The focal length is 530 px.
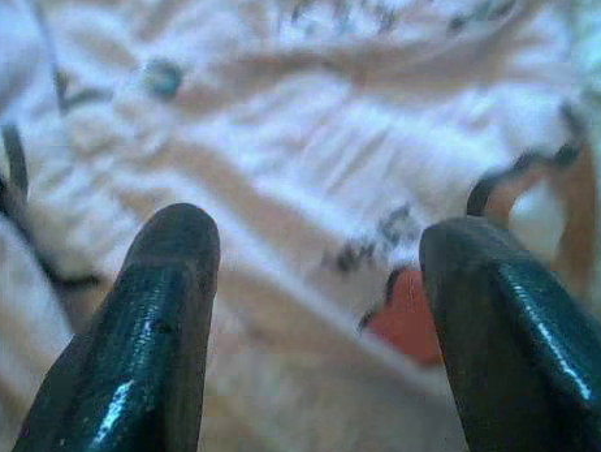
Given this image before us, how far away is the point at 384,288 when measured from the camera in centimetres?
32.2

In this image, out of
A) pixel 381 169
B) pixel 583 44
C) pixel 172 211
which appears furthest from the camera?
pixel 583 44

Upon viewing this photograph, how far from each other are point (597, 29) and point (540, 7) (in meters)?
0.07

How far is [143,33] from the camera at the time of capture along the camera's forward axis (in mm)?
439

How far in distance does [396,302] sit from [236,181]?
12.7 cm

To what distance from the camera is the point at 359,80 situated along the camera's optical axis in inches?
15.83

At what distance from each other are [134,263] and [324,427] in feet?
0.92

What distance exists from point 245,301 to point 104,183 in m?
0.12

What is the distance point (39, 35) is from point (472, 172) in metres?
0.35

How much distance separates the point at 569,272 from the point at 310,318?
6.48 inches

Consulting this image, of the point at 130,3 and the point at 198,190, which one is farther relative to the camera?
the point at 130,3

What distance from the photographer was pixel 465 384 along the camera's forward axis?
85 millimetres

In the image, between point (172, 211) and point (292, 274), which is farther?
point (292, 274)

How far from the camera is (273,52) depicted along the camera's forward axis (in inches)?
16.16

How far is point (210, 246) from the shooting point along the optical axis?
0.314ft

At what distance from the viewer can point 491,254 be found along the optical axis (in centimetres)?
8.1

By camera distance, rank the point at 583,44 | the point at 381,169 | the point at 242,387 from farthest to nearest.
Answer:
the point at 583,44, the point at 381,169, the point at 242,387

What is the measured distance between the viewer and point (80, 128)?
351 millimetres

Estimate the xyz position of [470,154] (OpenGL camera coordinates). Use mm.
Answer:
(111, 47, -348)

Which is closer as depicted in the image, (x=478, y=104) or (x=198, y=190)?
(x=198, y=190)

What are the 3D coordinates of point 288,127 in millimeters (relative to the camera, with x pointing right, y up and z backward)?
(-9, 71, -374)

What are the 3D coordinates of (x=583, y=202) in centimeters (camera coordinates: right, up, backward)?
(17.7, 1.5, -33.5)

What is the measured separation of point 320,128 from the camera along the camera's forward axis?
1.224 ft
